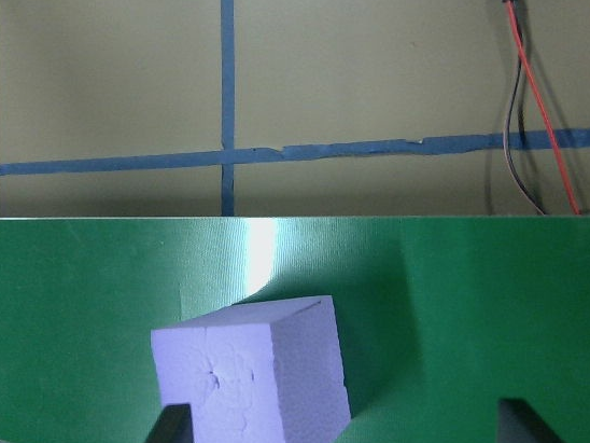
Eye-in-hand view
**What is the direct line distance between the purple block at (254, 387) and point (45, 372)? (Unit: centimetres) Digits only.**
19.1

**What is the direct line distance between point (472, 282) and point (42, 401)? (Unit: centimetres) Digits only.**
26.9

**What is the direct line distance between point (450, 398) and point (239, 368)? (Unit: centimetres) Digits only.**
9.4

**What is the direct line distance between point (46, 426) and point (241, 18)? (Unit: centimetres) Digits only.**
28.4

**Guess how far the purple block at (254, 387) is from the lens. (Unit: centimetres) Digits only.**
18.3

**Which is more close to camera, point (239, 368) or point (42, 401)?**
point (239, 368)

**Check: point (46, 426) nearer than 10 centimetres to camera? (Y/N)**
N

